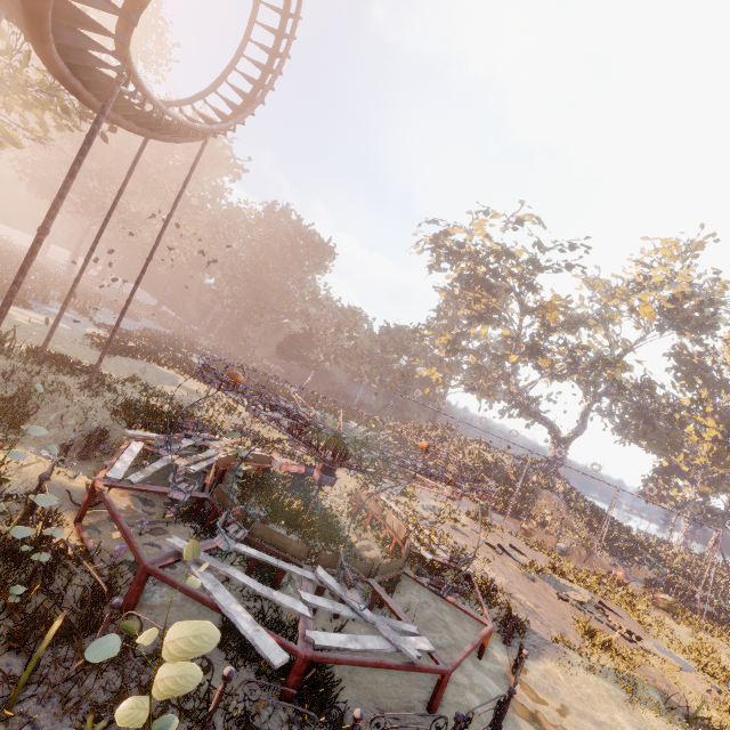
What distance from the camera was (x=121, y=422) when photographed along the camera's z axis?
13055mm

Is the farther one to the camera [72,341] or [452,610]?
[72,341]

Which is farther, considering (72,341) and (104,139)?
(72,341)

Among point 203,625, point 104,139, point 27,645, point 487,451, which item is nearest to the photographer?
point 203,625

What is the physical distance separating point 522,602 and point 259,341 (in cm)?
6218

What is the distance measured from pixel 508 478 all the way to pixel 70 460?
34.1 m

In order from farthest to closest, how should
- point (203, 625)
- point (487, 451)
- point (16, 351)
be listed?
point (487, 451), point (16, 351), point (203, 625)

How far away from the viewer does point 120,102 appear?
9812 mm

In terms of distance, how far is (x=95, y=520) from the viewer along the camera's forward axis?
29.5 feet

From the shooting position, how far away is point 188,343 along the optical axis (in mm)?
49375

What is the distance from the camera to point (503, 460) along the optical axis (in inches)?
1427

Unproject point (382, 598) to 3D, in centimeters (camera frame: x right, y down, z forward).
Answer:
(42, 559, 874)

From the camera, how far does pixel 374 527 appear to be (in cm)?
1495

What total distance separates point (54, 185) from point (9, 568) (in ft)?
194

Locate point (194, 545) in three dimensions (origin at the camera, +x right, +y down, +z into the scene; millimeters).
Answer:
(-1808, 1916, 3869)

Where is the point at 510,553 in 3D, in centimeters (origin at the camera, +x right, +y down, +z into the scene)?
(817, 1061, 2052)

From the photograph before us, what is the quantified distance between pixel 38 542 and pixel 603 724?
43.4ft

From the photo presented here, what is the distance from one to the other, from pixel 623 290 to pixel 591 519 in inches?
865

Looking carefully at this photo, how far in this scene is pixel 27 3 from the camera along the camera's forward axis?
17.9 ft

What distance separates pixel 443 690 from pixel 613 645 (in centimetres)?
1041

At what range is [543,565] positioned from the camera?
20.2 m

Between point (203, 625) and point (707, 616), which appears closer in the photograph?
point (203, 625)

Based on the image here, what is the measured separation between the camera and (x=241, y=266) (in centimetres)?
7625
